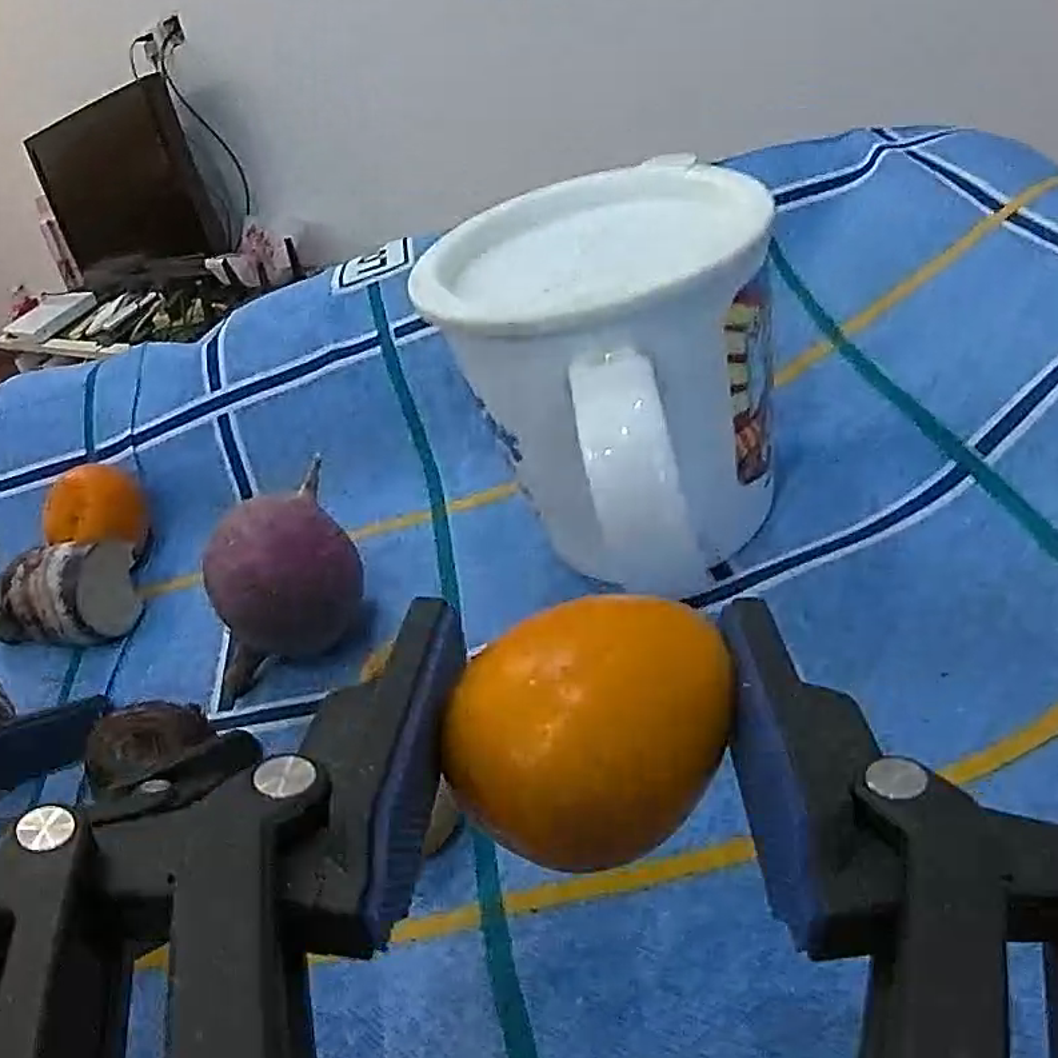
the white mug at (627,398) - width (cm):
7.9
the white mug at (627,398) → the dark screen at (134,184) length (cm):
193.0
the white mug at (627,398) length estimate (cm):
12.4
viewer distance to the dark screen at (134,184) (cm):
168.6
